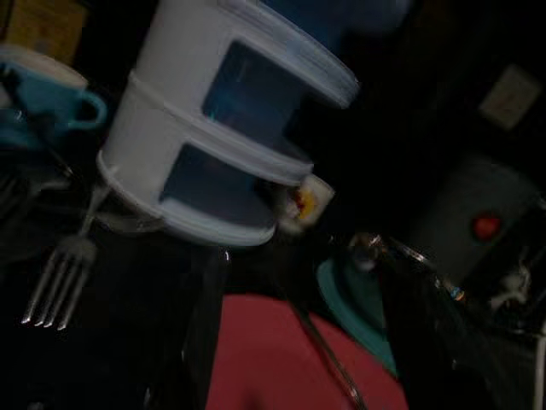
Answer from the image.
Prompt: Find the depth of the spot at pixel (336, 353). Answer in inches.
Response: 11.4

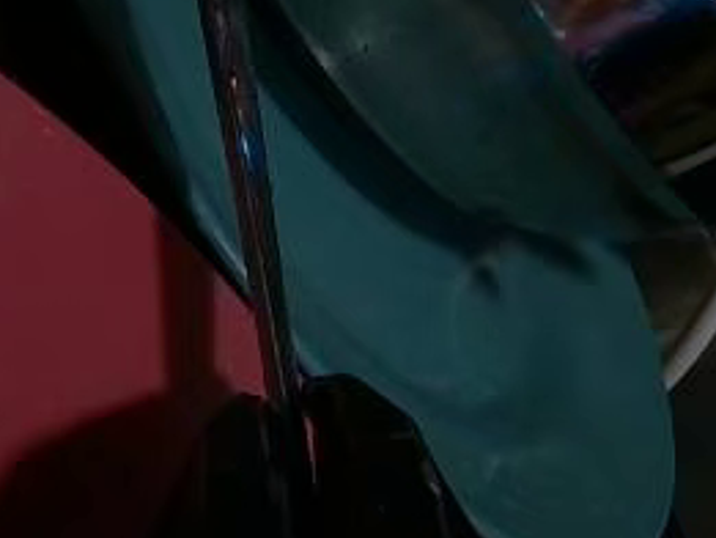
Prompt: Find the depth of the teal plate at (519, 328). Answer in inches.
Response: 8.9

